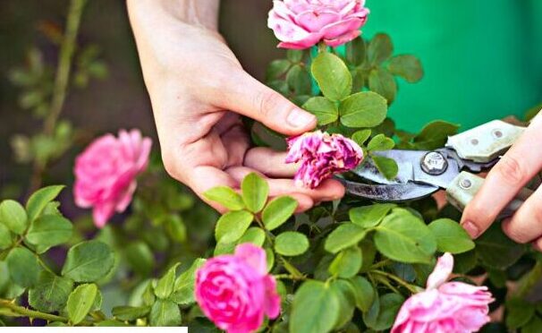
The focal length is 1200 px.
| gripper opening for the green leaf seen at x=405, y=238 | 1.4in |
